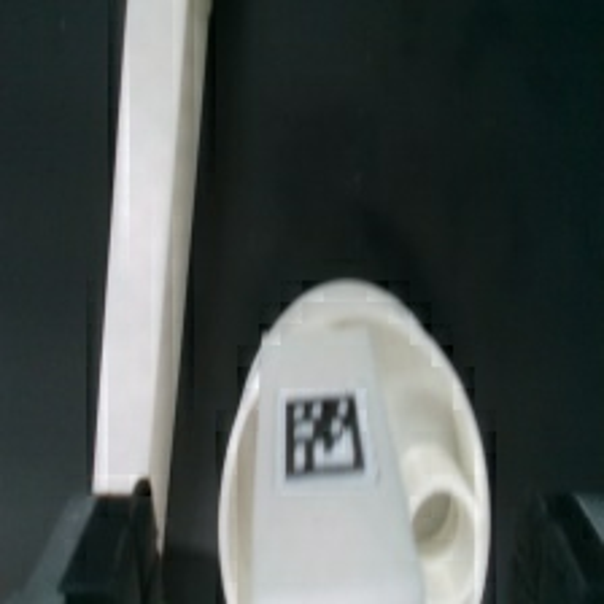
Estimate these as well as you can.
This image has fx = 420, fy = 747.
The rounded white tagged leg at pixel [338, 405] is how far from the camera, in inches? 4.7 in
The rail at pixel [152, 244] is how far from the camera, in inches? 5.9 in
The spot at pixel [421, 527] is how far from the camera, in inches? 7.3 in
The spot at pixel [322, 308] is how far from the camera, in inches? 6.0 in
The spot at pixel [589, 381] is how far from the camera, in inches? 7.2 in
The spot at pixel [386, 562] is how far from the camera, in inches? 3.5 in
